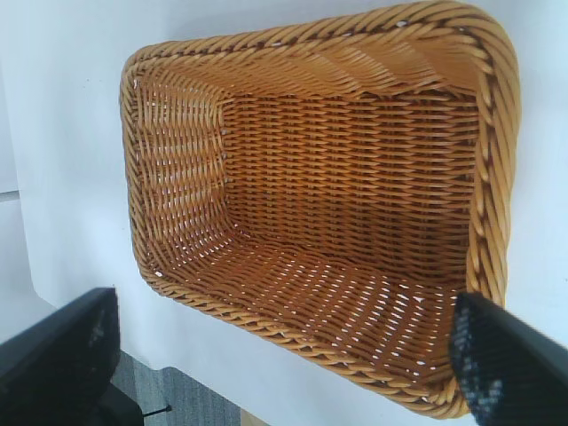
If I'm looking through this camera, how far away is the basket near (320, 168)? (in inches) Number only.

13.2

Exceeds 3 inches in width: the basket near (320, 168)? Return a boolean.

True

